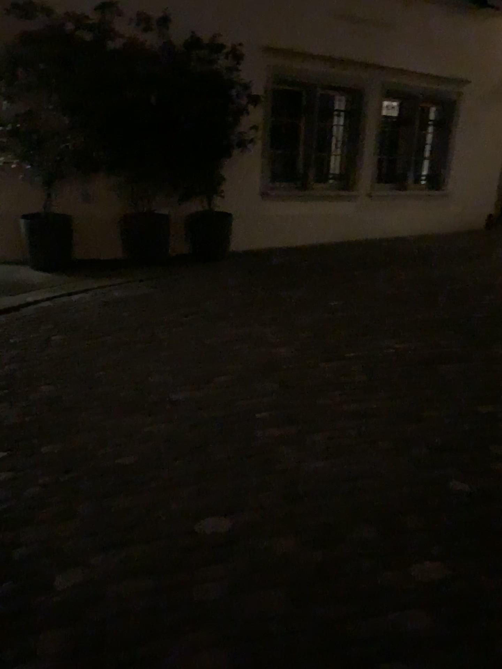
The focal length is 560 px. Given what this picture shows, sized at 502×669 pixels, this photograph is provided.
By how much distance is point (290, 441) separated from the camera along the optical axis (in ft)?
8.69

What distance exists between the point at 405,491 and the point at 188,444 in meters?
1.00

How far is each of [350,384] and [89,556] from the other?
1831 millimetres

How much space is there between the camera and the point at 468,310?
4.70 meters

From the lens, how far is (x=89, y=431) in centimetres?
272

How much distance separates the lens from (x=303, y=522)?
2076 millimetres

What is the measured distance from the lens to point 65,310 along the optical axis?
4.69 metres

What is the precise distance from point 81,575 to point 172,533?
0.34 m

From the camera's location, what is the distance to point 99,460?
8.13ft

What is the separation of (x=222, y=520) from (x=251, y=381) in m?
1.28

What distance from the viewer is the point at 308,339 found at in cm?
400

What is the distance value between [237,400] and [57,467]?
1034 mm

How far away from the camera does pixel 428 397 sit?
309 centimetres

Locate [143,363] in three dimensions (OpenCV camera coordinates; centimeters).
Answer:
(-68, 23, 355)

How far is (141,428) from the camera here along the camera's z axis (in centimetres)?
275

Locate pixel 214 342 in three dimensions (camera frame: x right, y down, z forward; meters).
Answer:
(-0.25, 0.11, 3.94)

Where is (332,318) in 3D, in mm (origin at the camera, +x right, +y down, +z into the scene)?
(661, -67, 4477)
